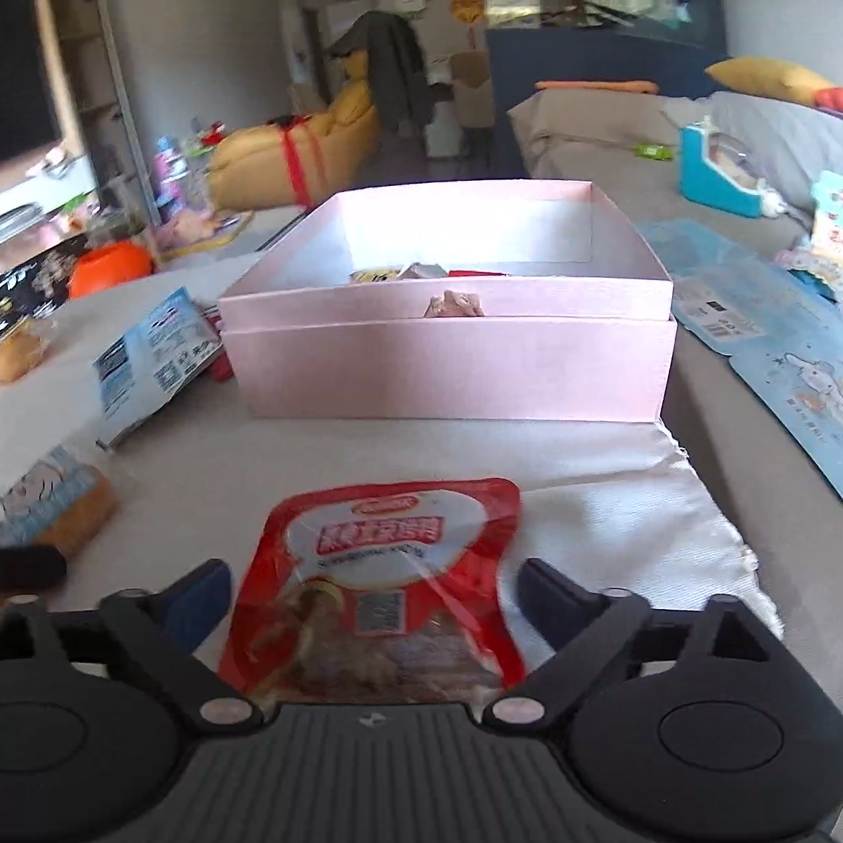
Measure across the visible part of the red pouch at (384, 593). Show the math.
True size ≈ 6.6 cm
Edges: (238, 597), (497, 591)
Size in the image = sqrt((497 - 238)^2 + (597 - 591)^2) = 259 px
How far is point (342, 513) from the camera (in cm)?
13.7
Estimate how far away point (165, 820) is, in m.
0.04
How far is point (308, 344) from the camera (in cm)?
20.9
